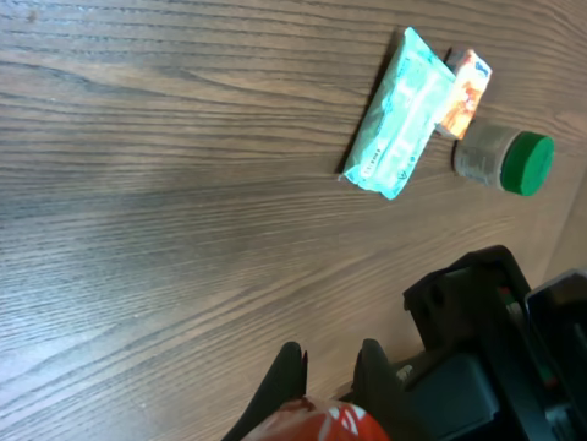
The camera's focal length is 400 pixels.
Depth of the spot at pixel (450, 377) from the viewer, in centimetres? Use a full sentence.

Relative to the camera, the spot at pixel (450, 377) sits at a depth of 10.8cm.

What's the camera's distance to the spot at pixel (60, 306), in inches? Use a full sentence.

The spot at pixel (60, 306) has a depth from the camera of 9.6in.

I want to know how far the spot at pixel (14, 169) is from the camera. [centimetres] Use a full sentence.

The spot at pixel (14, 169) lies at roughly 20.6cm from the camera.

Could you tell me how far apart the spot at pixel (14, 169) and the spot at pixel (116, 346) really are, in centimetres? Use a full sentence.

The actual distance between the spot at pixel (14, 169) and the spot at pixel (116, 346) is close to 13.3cm.

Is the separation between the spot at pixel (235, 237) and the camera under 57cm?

Yep

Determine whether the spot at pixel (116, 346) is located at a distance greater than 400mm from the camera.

Nope

